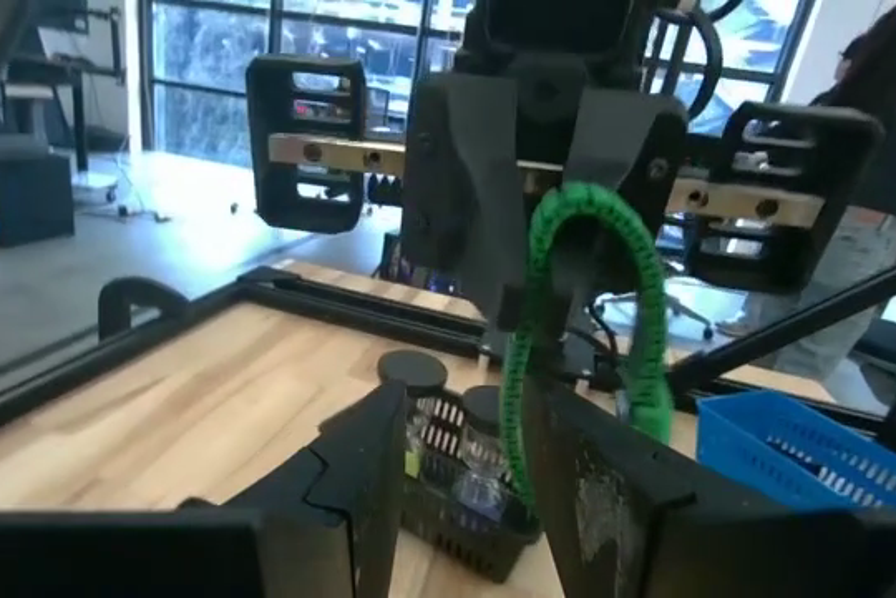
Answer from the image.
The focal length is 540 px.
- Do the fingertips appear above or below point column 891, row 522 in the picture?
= above
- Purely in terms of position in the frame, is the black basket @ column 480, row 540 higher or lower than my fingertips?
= lower
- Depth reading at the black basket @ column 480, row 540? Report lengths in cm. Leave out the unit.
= 31.2
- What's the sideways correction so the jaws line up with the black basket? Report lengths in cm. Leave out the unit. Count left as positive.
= -2.4
